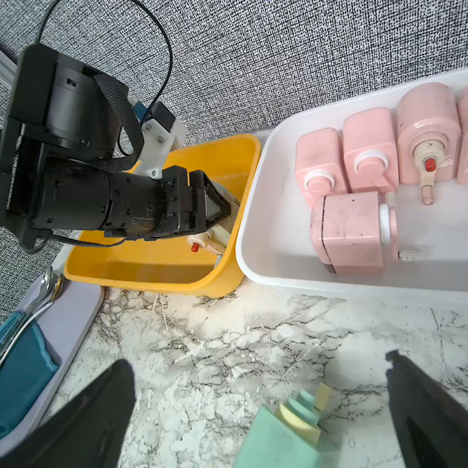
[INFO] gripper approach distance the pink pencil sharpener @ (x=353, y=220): 6.3 in.
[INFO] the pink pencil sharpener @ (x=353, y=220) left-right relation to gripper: Right.
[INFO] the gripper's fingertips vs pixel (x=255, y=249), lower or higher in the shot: Lower.
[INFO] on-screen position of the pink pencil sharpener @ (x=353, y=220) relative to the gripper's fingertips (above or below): Above.
